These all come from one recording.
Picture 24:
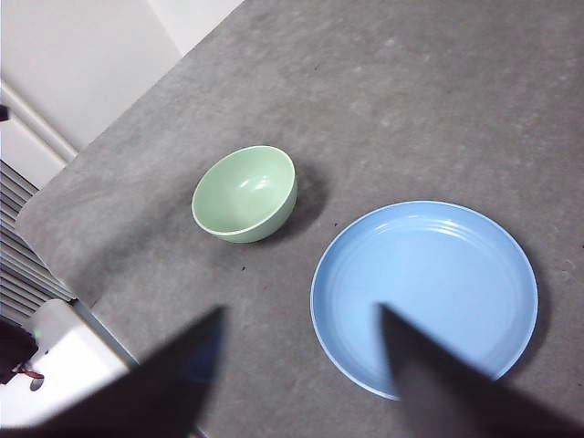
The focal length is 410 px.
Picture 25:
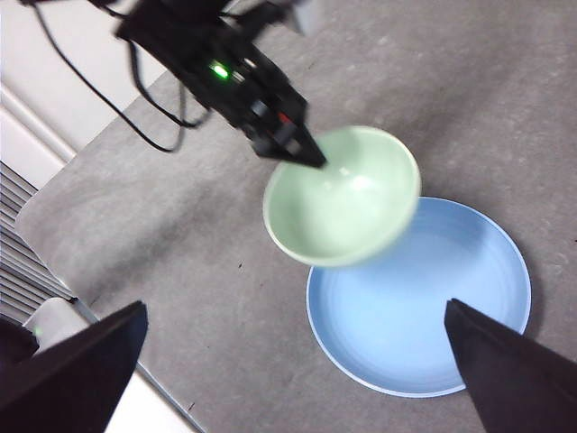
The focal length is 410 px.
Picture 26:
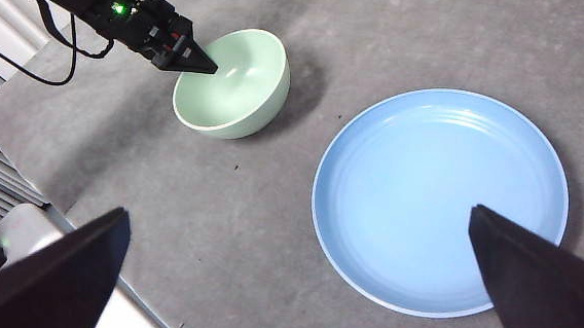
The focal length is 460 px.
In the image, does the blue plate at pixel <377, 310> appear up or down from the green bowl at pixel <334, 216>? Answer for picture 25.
down
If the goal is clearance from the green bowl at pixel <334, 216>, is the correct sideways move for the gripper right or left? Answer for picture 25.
left
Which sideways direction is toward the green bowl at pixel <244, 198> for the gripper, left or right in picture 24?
left
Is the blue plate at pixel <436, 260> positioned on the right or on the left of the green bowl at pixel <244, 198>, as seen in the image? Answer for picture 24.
right
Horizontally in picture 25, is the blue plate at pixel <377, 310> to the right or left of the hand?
right
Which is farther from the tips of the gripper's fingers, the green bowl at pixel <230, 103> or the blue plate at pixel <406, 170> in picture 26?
green bowl
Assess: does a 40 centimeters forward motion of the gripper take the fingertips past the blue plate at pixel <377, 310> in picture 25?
yes
